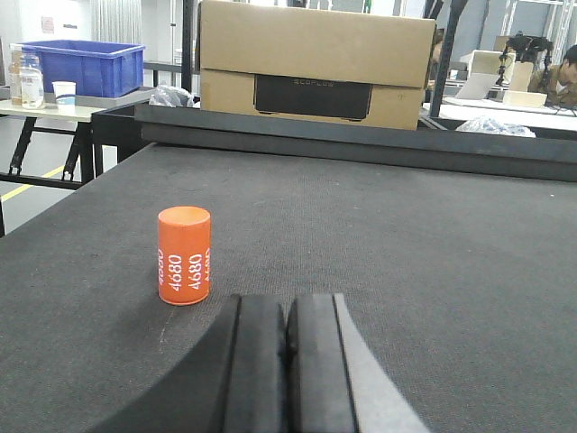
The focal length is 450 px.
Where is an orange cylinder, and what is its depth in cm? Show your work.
Position in the image: (184, 255)
Endpoints: (184, 206), (184, 305)
Span in pixels = 305 - 206 = 99 px
Actual span ~ 8.8 cm
Distance from the camera = focal length * actual span / span in pixels = 450 * 8.8 / 99 = 40.0 cm
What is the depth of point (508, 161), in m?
0.92
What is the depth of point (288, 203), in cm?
67.1
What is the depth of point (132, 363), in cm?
32.8
